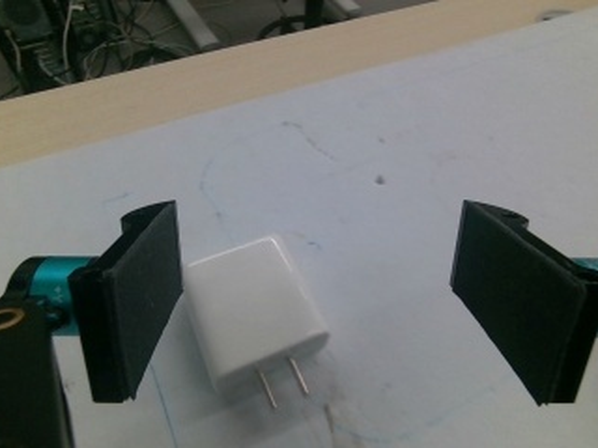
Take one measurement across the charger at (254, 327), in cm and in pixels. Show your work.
True size ≈ 4.4 cm
Edges: (201, 347), (314, 307)
Size in pixels = √((314 - 201)² + (347 - 307)²) = 120 px
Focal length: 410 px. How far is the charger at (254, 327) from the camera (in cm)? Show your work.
Depth = focal length · true size / size in pixels = 410 · 4.4 / 120 = 15.0 cm
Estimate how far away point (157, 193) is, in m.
0.209
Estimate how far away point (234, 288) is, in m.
0.155
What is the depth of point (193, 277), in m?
0.157
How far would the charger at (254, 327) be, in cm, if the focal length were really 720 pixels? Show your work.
Depth = focal length · true size / size in pixels = 720 · 4.4 / 120 = 26.4 cm
